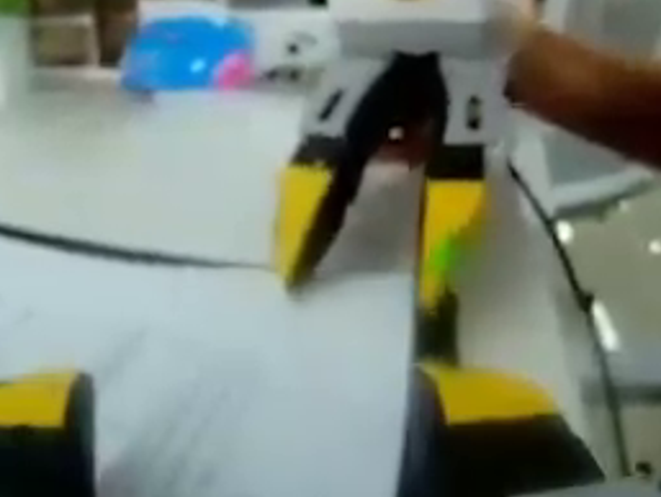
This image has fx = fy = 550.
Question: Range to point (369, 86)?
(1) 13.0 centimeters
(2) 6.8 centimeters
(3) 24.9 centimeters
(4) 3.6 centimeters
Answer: (3)

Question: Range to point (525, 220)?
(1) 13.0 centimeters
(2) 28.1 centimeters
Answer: (2)

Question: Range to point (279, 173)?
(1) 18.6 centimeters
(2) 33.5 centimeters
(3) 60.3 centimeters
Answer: (2)

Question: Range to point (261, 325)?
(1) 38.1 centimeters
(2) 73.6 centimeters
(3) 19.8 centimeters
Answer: (3)

